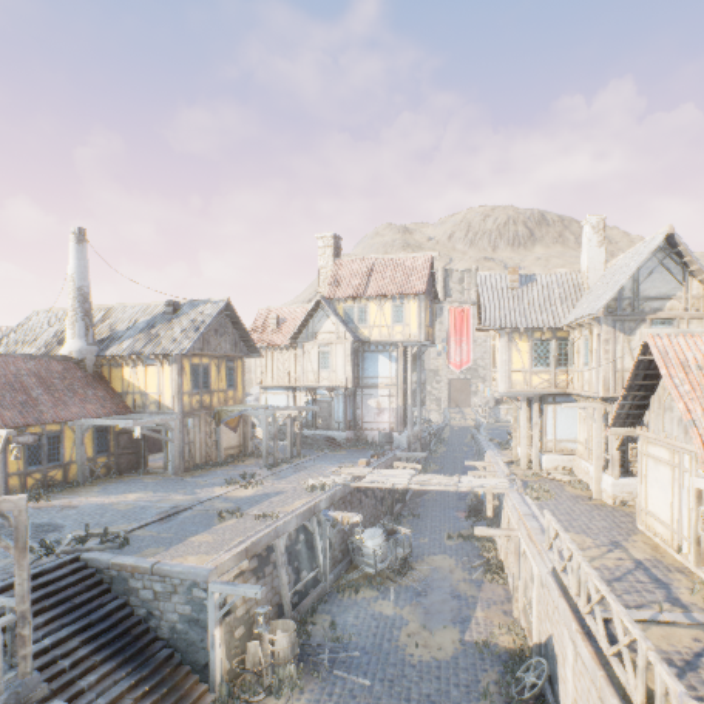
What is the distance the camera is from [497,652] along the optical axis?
1344cm

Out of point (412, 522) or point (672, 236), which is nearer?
point (672, 236)

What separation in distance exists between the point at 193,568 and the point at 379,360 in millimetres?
21984

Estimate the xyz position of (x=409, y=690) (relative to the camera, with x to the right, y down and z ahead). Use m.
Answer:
(1.51, 8.81, 12.08)

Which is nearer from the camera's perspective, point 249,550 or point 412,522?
point 249,550

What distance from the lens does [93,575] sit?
13442 mm

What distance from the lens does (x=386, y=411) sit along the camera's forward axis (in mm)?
32753

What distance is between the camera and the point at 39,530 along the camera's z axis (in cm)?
1600

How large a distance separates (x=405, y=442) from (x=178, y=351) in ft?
50.4

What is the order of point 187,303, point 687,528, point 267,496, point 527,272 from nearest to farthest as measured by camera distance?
point 687,528
point 267,496
point 527,272
point 187,303

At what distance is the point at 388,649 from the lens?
46.1ft

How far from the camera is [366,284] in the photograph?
33.2 m

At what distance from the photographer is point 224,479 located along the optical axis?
2224 centimetres

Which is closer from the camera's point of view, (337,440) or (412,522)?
(412,522)

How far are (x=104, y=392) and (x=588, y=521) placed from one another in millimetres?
22492

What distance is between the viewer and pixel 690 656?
7.84 m

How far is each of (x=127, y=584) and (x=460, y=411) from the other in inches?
1961

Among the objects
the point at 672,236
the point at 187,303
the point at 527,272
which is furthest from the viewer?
the point at 187,303

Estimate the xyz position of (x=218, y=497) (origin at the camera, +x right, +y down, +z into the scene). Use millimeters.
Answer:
(-5275, 5877, 19661)

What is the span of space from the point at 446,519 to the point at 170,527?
15.9 metres

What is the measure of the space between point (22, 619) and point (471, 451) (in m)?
34.5

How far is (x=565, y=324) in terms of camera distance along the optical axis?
69.4ft

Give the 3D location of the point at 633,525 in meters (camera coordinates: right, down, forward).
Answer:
(9.09, 5.62, 14.95)
